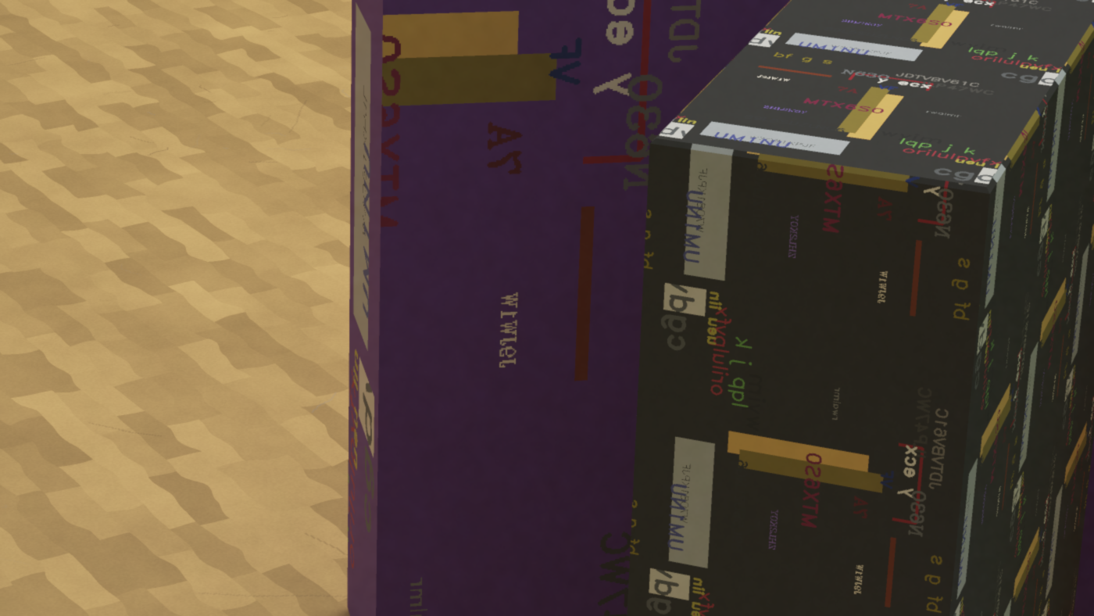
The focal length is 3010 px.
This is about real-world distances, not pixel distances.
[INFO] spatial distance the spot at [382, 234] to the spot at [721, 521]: 207 mm
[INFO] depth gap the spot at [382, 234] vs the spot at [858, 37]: 154 mm
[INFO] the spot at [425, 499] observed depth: 740 mm
